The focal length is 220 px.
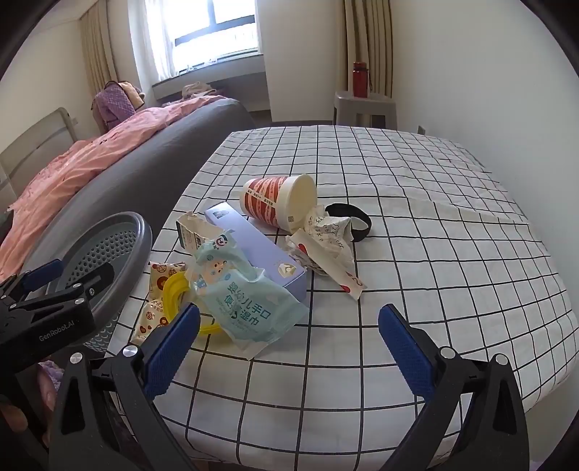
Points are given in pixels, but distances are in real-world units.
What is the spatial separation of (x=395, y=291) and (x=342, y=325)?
6.7 cm

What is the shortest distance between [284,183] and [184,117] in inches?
33.97

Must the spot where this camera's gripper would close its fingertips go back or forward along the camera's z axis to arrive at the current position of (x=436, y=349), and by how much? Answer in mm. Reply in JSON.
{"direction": "back", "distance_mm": 66}

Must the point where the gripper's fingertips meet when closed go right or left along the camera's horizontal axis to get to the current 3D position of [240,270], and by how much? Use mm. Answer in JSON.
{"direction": "left", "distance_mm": 40}

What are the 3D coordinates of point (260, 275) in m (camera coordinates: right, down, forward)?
(-0.022, 0.025, 0.165)

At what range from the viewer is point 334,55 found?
1300 millimetres

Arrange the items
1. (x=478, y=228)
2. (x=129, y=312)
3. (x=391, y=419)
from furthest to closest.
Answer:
1. (x=478, y=228)
2. (x=129, y=312)
3. (x=391, y=419)

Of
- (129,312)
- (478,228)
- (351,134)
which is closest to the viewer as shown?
(129,312)

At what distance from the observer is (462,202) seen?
0.294 meters

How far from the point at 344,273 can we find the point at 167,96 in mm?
2809

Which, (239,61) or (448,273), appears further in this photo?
(239,61)

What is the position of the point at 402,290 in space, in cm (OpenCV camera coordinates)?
(11.5, 4.9, 20.4)

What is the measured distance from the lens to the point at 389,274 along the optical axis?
219 millimetres

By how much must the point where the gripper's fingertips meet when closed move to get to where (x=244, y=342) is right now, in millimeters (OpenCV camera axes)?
(-39, 46, 39)

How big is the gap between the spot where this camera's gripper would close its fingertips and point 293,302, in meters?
0.026

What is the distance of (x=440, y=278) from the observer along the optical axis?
0.206 metres

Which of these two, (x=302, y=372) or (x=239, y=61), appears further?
(x=239, y=61)

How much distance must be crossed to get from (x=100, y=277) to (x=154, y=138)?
2.326ft

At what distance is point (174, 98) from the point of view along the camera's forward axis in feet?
6.214

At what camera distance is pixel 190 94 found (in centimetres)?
171.8

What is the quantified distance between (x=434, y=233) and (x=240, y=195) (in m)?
0.261

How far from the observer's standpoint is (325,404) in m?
0.138

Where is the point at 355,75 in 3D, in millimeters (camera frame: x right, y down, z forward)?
(307, -774, 785)

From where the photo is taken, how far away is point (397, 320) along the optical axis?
0.086 metres

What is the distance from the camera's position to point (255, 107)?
7.041 feet

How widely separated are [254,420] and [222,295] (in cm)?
10.6

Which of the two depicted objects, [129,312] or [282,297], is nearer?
[282,297]
